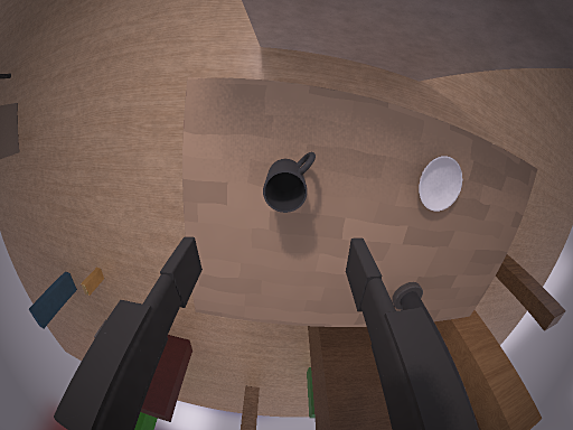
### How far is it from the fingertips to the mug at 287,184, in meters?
~0.302 m.

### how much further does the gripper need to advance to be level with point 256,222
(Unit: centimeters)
~29.9 cm.

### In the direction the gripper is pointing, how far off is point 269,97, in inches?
~12.1 in.

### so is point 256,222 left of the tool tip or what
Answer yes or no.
Yes.

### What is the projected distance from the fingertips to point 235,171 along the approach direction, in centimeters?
~30.2 cm.

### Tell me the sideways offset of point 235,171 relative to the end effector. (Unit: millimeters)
Left by 90 mm.

